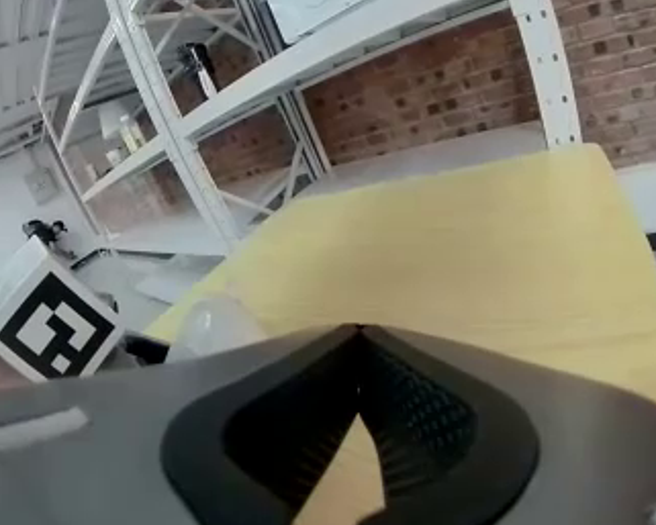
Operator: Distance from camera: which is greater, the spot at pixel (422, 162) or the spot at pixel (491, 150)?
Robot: the spot at pixel (422, 162)
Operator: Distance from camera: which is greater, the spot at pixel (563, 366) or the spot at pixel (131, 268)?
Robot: the spot at pixel (131, 268)
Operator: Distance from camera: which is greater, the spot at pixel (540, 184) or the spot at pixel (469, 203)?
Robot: the spot at pixel (469, 203)
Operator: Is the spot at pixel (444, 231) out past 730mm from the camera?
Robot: no
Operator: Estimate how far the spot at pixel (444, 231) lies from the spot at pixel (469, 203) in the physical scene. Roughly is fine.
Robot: 62mm
